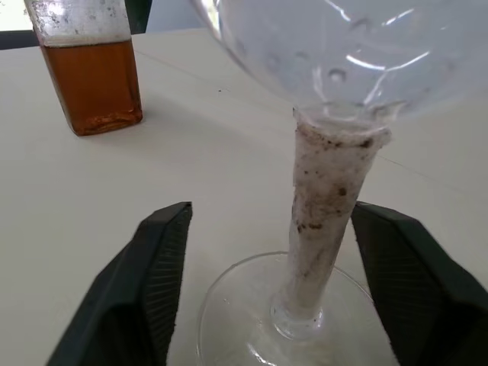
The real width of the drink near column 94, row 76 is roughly five centimetres.
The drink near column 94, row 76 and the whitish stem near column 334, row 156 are twenty centimetres apart.
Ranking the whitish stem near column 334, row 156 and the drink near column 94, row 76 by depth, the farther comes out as the drink.
